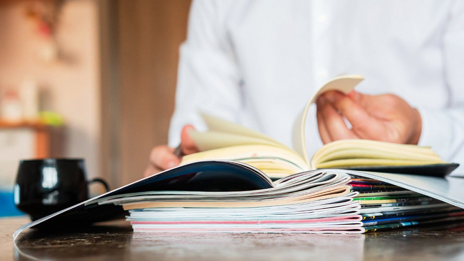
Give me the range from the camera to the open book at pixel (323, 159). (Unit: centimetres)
It's roughly 60.7 cm from the lens.

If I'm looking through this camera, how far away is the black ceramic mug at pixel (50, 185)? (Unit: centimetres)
It's about 72.3 cm away.

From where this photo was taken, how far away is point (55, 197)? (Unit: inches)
I'd estimate 28.6 in.

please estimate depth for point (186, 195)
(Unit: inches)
22.7 in, roughly.

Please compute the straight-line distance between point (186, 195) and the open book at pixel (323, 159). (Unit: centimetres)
Roughly 14.2 cm in a straight line.

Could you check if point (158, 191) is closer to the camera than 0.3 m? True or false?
False

